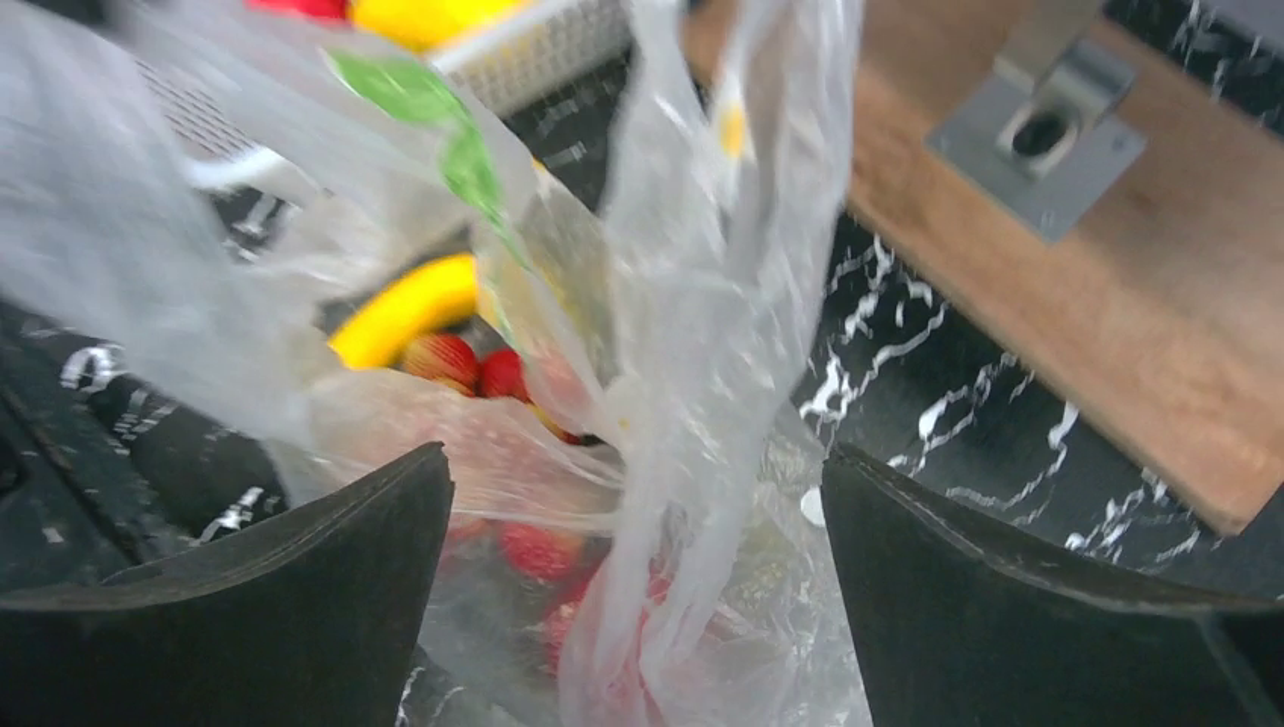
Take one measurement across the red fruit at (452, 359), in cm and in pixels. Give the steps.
Actual size ≈ 4.0 cm
Endpoints: (406, 348), (479, 367)
Size in the image = sqrt((479 - 406)^2 + (367 - 348)^2) = 75 px
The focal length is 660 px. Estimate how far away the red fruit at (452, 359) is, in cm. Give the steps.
Depth = focal length * actual size / size in the image = 660 * 4.0 / 75 = 35.2 cm
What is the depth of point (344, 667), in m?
0.096
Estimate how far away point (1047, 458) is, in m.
0.365
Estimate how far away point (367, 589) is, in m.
0.103
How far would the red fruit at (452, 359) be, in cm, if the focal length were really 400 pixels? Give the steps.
Depth = focal length * actual size / size in the image = 400 * 4.0 / 75 = 21.3 cm
